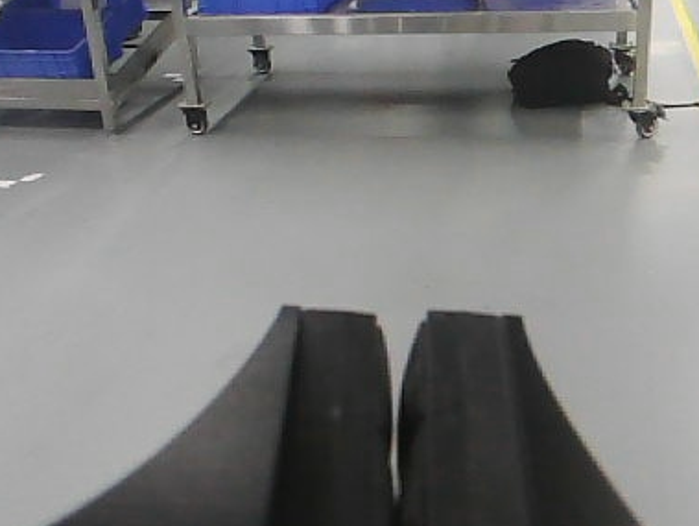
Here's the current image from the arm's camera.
- pixel <203, 471> or pixel <430, 4> farther away: pixel <430, 4>
- pixel <432, 93> observed depth (m): 3.05
- pixel <122, 235> distance from pixel <640, 119> (m): 1.46
- measured depth of pixel <176, 502> (m): 0.08
- measured distance pixel <432, 93> to pixel <176, 502> (m): 3.05
- 3D dist pixel <253, 285> to pixel <203, 471> (m): 1.91
